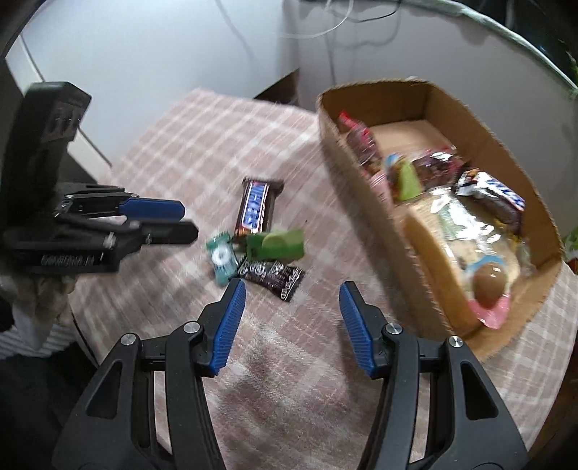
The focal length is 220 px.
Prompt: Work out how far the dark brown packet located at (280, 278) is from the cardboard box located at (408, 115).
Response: about 259 millimeters

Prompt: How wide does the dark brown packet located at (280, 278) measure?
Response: about 24 millimeters

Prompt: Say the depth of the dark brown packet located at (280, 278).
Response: about 174 millimeters

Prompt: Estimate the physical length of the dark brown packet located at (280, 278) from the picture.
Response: about 44 millimeters

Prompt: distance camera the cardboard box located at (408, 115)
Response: about 237 millimeters

